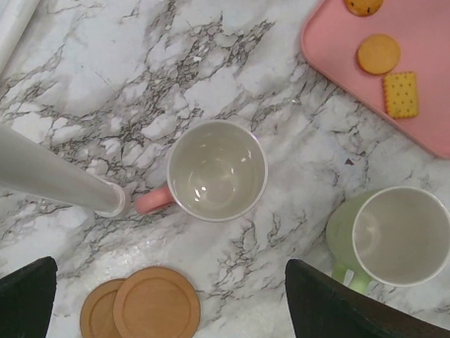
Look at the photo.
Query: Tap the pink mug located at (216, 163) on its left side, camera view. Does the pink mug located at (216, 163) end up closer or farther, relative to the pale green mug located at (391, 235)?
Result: closer
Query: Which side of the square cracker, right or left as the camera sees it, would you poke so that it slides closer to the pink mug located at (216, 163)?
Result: right
